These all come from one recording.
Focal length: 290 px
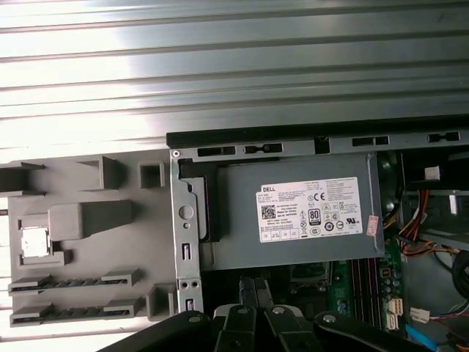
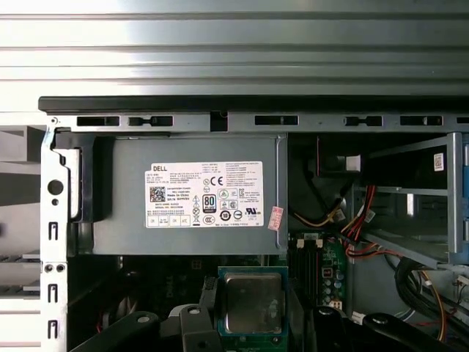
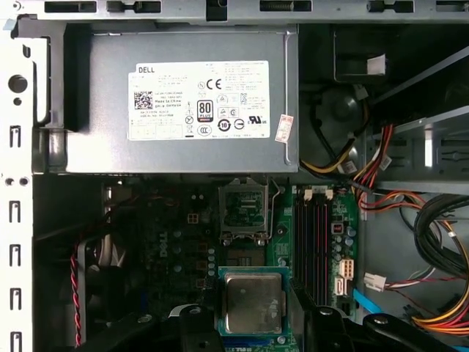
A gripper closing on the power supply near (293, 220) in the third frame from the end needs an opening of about 3.4 inches.
